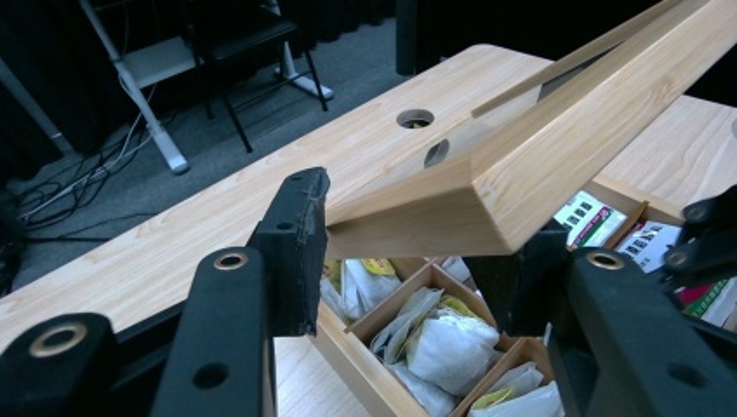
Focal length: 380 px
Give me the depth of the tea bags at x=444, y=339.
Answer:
0.210 m
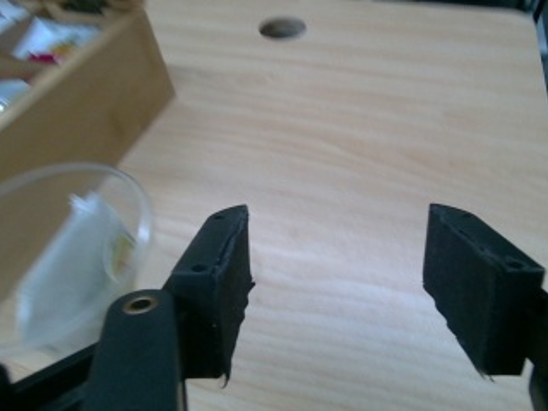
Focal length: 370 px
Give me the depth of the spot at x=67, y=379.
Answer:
0.066 m
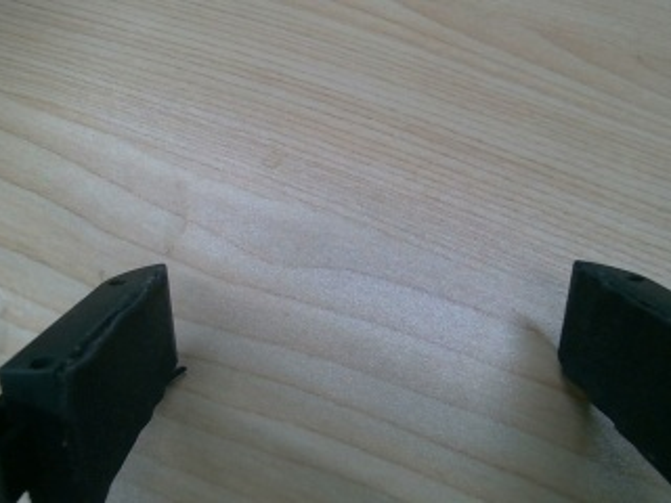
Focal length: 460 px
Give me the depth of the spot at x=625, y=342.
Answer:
0.071 m
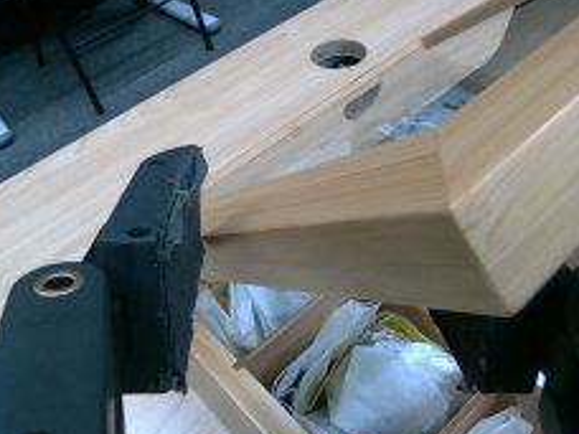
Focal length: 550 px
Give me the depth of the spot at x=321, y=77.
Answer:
0.471 m
